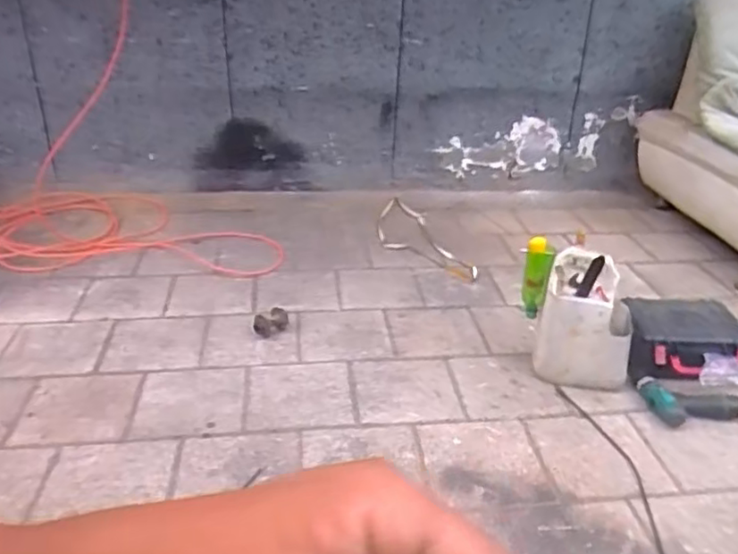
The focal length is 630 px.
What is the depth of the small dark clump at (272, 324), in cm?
167.9
